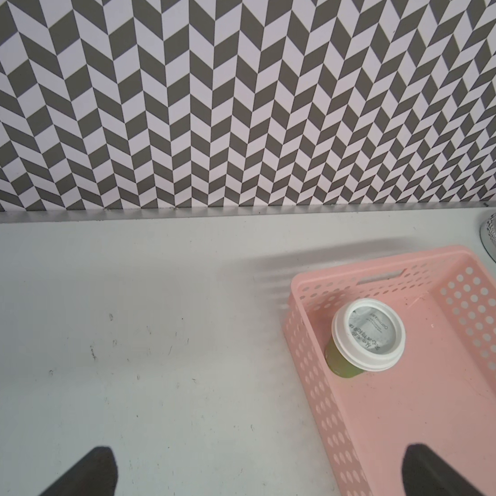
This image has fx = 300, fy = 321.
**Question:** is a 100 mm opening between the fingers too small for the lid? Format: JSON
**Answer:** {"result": false}

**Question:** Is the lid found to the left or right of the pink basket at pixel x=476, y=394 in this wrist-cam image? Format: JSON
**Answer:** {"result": "left"}

